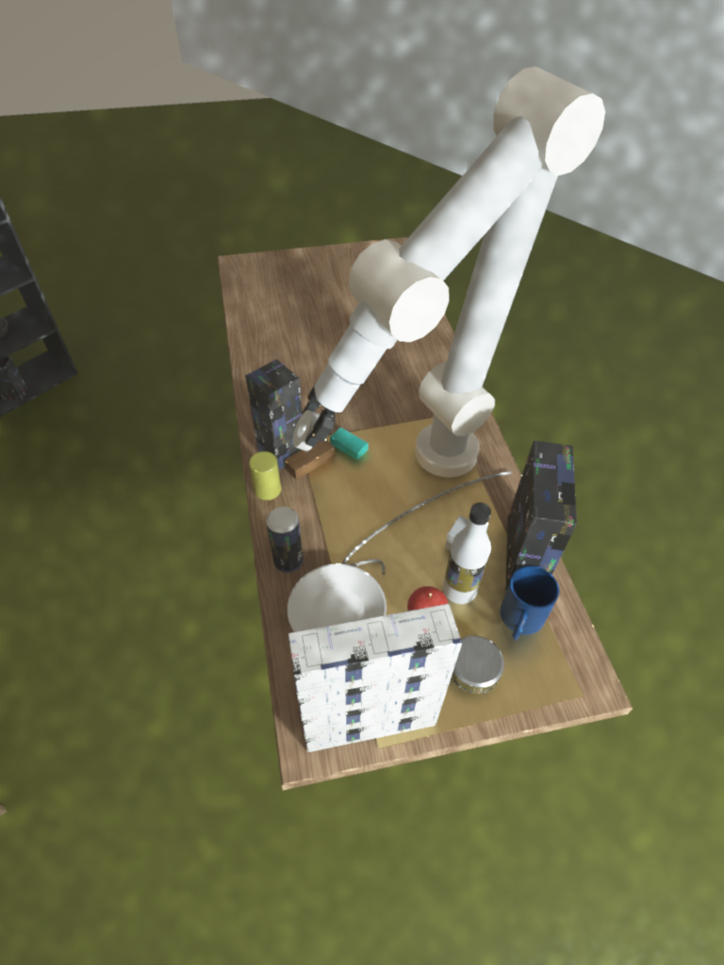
Query: How far into the scene is the spot at pixel x=336, y=85, counting from the camera?
Result: 415.2 cm
Query: By how much does the camera's distance to the spot at pixel x=514, y=431 exceed its distance to the spot at pixel x=526, y=562?
Result: 151.8 cm
Query: I want the one farther from the camera, the spot at pixel x=654, y=8 or the mug near x=532, y=592.
Result: the spot at pixel x=654, y=8
Query: I want to know how far the box near x=542, y=509 is from the camera.
Result: 94.6 cm
Query: what depth is the spot at pixel x=571, y=155 at
Result: 83.2 cm
Query: How much distance lies between the spot at pixel x=654, y=8 and the spot at pixel x=526, y=562, point to point?
Result: 297.6 cm
